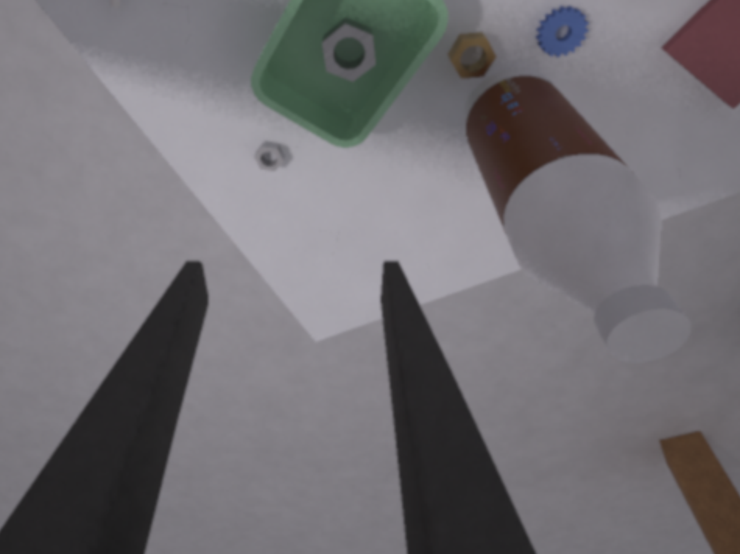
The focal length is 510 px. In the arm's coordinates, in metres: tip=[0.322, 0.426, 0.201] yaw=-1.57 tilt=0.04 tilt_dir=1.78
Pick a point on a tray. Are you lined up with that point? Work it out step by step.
Tray: at (359, 2)
Where the gripper would land: (327, 40)
Error right in the image ~ 0.020 m
Error up in the image ~ 0.019 m
Image right, in the arm's axes = (cos(yaw), sin(yaw)) = (cos(-1.57), sin(-1.57)) = (0.001, -1.000)
Image up, in the arm's axes = (-sin(yaw), cos(yaw)) = (1.000, 0.001)
Move = error right * image right + error up * image up = 0.020 * (0.001, -1.000) + 0.019 * (1.000, 0.001) = (0.019, -0.020) m
Target = tip + move = (0.322, 0.426) + (0.019, -0.020) = (0.341, 0.406) m
Distance to move = sqrt(0.019**2 + (-0.020)**2) = 0.028 m
Lined up (within 0.02 m)? 0.028 >= 0.02, so no
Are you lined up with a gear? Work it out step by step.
Gear: at (572, 35)
Where the gripper would land: (327, 40)
Error right in the image ~ 0.157 m
Error up in the image ~ 0.001 m
Image right, in the arm's axes = (cos(yaw), sin(yaw)) = (cos(-1.57), sin(-1.57)) = (0.001, -1.000)
Image up, in the arm's axes = (-sin(yaw), cos(yaw)) = (1.000, 0.001)
Move = error right * image right + error up * image up = 0.157 * (0.001, -1.000) + 0.001 * (1.000, 0.001) = (0.001, -0.157) m
Target = tip + move = (0.322, 0.426) + (0.001, -0.157) = (0.323, 0.269) m
Distance to move = sqrt(0.001**2 + (-0.157)**2) = 0.157 m
Lined up (within 0.02 m)? 0.157 >= 0.02, so no
